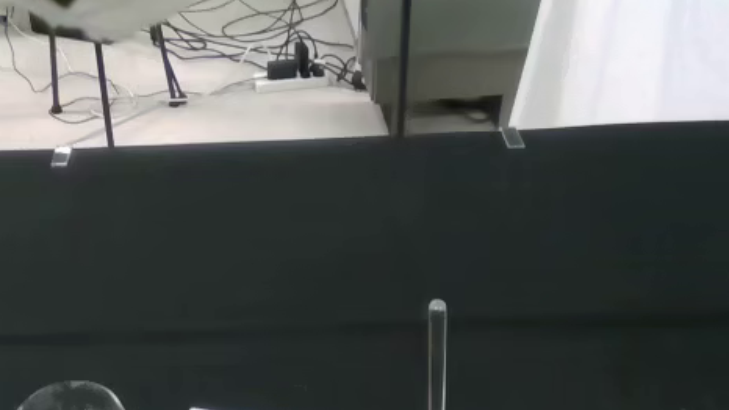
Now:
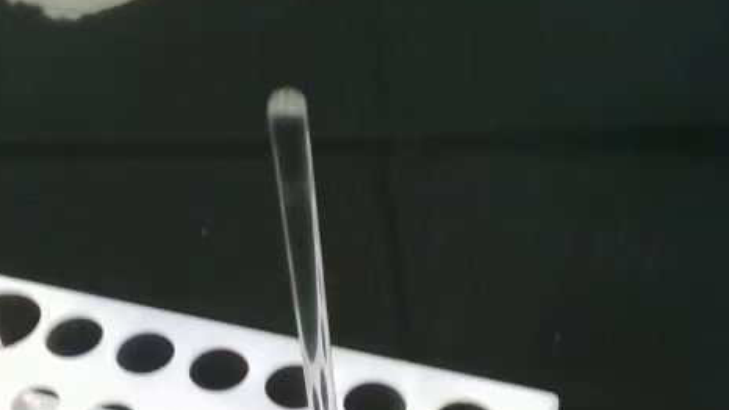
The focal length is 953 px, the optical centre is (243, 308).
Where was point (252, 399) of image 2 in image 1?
out of view
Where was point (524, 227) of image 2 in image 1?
[525, 382]
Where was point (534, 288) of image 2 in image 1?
out of view
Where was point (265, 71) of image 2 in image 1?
[331, 278]
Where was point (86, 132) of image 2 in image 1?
[212, 323]
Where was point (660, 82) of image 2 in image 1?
[608, 282]
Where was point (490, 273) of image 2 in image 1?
out of view
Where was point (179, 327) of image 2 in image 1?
out of view
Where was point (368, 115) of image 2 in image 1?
[408, 307]
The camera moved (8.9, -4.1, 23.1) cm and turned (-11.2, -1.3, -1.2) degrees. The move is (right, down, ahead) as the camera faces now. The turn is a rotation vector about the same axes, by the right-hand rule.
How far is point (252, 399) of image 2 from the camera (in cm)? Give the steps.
Same point in image 1: out of view, so can't triangulate
Depth by eye ≈ 33.4 cm
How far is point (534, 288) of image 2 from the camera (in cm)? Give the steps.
Same point in image 1: out of view, so can't triangulate
Depth by eye ≈ 48.0 cm
